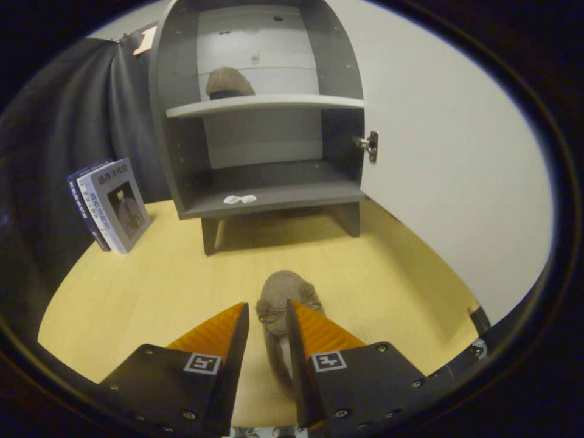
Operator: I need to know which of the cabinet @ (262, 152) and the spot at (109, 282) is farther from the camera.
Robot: the cabinet @ (262, 152)
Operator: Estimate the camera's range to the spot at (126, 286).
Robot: 27.8 cm
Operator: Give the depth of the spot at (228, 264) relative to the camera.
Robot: 36.6 cm
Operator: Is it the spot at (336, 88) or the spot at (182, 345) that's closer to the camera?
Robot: the spot at (182, 345)
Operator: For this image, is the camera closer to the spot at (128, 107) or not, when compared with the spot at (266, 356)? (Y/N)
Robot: N
